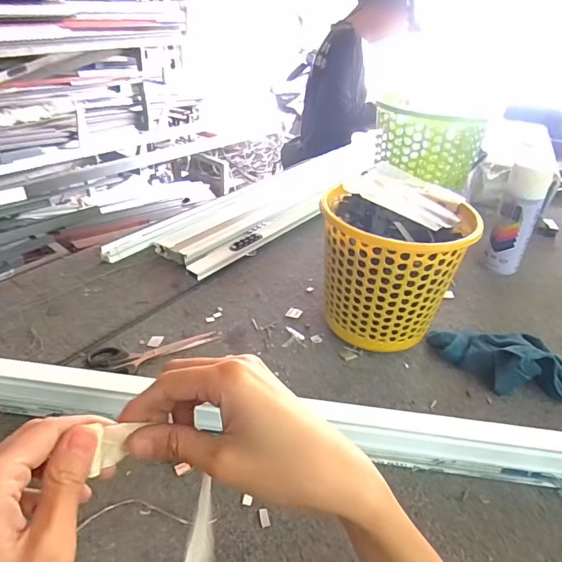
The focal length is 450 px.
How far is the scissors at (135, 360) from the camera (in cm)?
60.9
